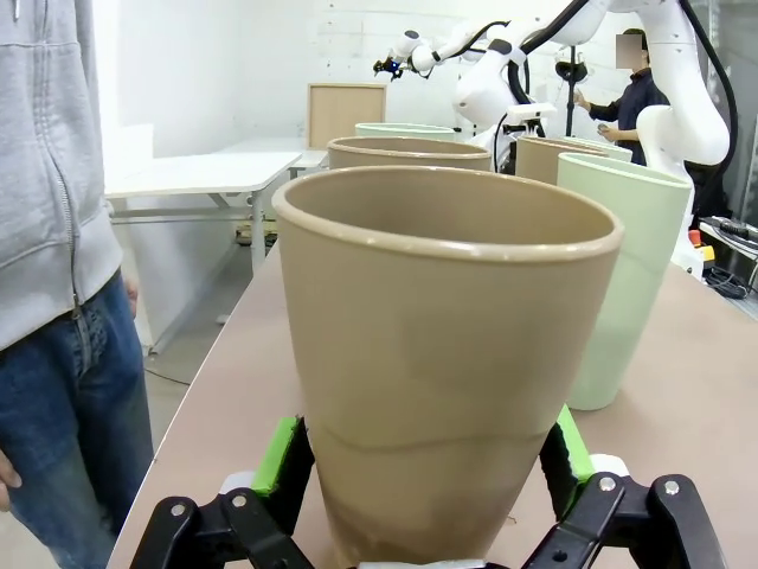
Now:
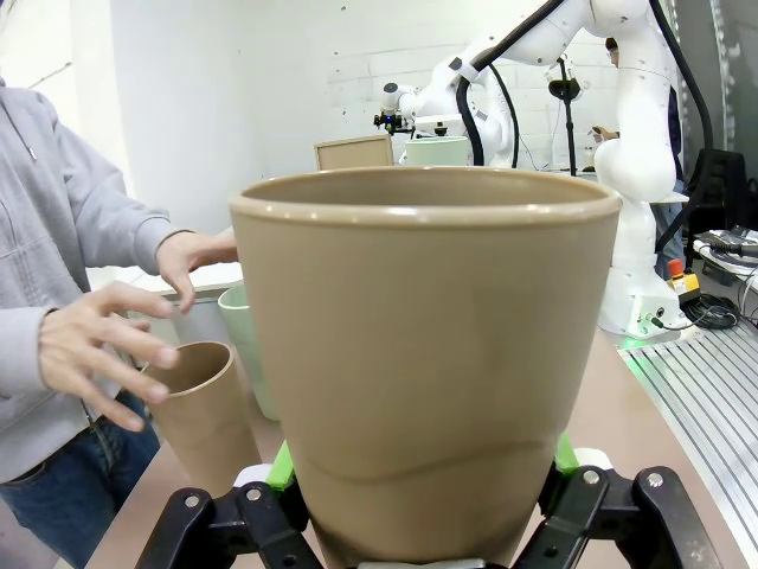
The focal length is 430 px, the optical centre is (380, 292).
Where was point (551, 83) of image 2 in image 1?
[558, 64]
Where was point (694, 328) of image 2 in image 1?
[713, 292]
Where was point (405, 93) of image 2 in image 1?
[422, 44]
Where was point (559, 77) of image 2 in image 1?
[567, 59]
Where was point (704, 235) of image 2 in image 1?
[708, 219]
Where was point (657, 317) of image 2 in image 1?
[687, 273]
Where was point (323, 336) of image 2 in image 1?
moved
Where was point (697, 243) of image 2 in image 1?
[703, 225]
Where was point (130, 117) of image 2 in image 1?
[127, 21]
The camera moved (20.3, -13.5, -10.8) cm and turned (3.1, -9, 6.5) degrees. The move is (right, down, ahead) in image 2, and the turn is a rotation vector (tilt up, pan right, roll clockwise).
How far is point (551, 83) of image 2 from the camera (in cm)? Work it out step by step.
Match in image 1: (558, 64)
Lens distortion: too large to triangulate
Estimated depth ~ 185.3 cm
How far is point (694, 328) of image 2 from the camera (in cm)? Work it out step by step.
Match in image 1: (713, 292)
Lens distortion: too large to triangulate
Estimated depth ~ 78.0 cm
